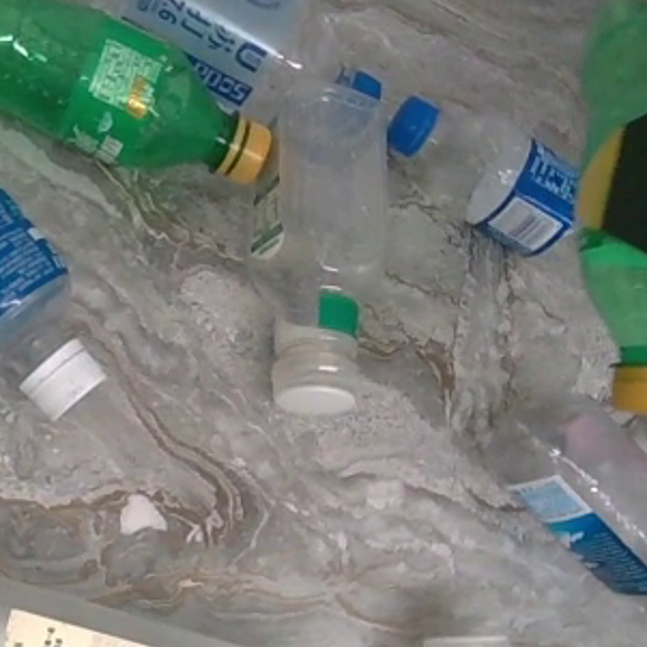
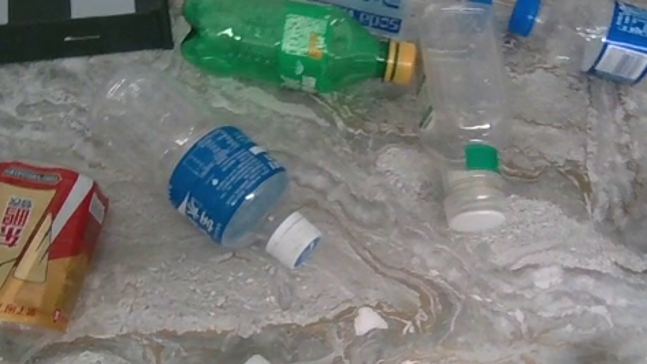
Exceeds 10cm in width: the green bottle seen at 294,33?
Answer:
No
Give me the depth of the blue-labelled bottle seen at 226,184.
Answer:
30.8cm
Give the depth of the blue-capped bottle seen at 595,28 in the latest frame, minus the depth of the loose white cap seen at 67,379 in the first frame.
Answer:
7.2cm
